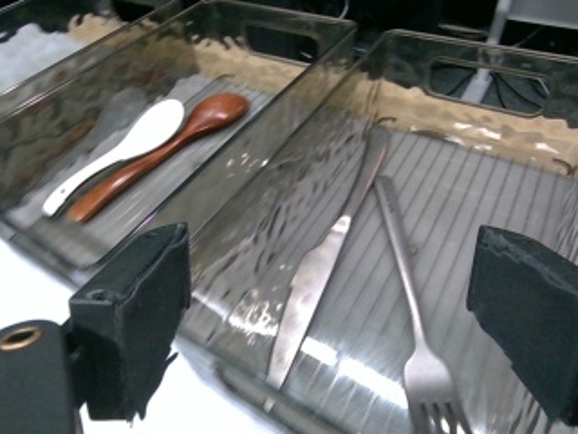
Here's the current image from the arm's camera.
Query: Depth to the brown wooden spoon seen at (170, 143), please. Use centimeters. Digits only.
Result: 32.5
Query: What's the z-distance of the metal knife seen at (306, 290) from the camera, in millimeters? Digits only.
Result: 231
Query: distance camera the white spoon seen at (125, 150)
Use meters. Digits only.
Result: 0.317
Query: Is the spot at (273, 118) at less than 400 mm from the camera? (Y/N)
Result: Y
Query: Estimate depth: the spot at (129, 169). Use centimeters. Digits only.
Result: 30.6
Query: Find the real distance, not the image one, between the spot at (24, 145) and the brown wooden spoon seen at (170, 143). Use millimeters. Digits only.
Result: 105
